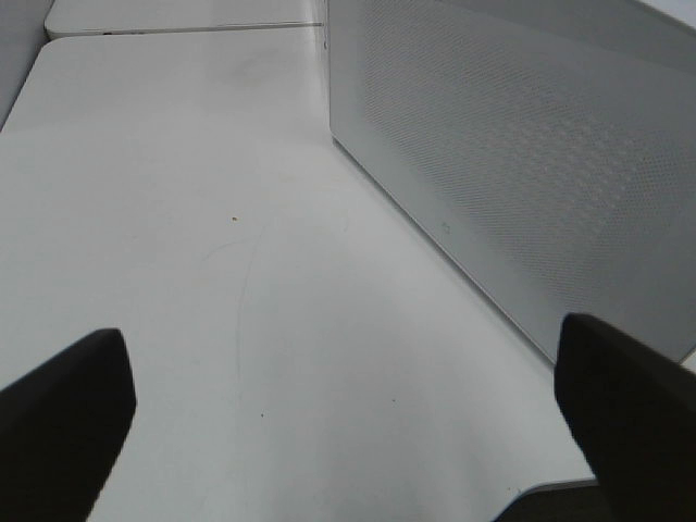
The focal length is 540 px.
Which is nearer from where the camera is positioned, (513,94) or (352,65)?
(513,94)

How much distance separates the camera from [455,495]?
33.0 cm

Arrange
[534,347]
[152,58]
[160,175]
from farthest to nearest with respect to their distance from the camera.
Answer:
[152,58]
[160,175]
[534,347]

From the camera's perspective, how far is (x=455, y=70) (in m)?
0.335

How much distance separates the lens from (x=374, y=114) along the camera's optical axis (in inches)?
17.47

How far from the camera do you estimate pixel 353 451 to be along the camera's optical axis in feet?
1.141

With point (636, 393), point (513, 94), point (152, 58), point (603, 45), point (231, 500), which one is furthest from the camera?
point (152, 58)

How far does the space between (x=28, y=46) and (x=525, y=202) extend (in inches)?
24.27

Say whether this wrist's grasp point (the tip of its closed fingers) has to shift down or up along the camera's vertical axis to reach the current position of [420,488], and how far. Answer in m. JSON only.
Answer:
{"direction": "down", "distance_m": 0.123}

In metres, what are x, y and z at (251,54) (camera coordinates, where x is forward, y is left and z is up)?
(0.655, 0.114, 0.221)

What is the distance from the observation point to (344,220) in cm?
47.8

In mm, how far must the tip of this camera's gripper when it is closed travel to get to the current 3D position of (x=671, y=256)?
207

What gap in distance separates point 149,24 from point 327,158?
13.73 inches

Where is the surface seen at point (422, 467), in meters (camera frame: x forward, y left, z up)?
(0.342, -0.048, -0.145)

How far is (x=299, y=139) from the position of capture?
55.1 centimetres

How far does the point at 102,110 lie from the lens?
1.917 feet

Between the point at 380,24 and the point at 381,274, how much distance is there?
0.625ft

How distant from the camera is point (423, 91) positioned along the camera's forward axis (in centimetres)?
37.2

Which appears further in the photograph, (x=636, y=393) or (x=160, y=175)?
(x=160, y=175)

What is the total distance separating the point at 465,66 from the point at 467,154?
60 mm

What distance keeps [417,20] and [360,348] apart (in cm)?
22.9

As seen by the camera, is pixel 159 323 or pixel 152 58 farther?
pixel 152 58

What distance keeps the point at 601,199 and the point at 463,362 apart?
0.162 metres

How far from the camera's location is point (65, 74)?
0.629m

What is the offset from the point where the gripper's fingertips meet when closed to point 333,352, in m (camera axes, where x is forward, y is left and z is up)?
(0.273, 0.009, -0.053)

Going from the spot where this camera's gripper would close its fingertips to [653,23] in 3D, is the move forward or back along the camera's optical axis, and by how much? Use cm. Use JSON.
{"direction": "forward", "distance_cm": 9.7}

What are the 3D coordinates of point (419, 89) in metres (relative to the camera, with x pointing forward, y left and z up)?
(0.375, -0.051, 0.103)
